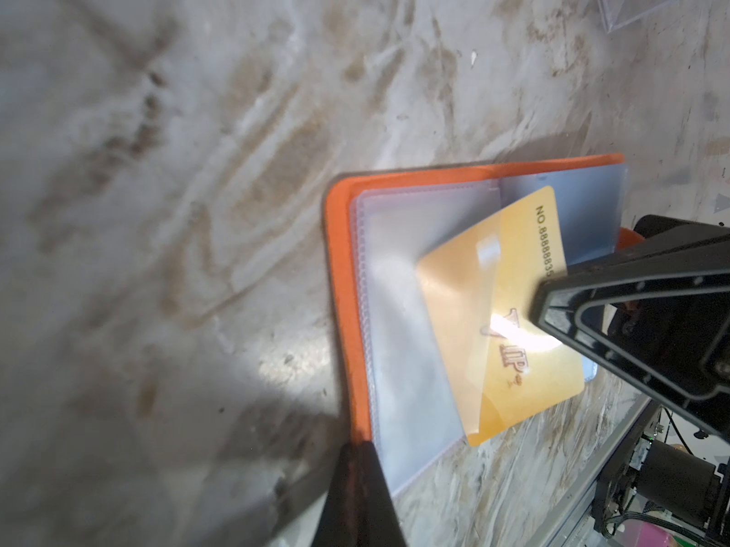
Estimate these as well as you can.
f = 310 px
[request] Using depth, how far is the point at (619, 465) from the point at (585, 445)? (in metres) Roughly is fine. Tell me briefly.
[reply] About 0.11 metres.
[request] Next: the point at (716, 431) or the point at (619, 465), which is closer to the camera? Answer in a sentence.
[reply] The point at (716, 431) is closest.
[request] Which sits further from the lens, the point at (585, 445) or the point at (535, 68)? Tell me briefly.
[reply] The point at (585, 445), I'd say.
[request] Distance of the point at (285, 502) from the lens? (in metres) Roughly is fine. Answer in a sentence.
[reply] It's about 0.08 metres away.
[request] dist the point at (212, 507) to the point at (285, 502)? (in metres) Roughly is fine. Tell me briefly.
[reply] approx 0.02 metres
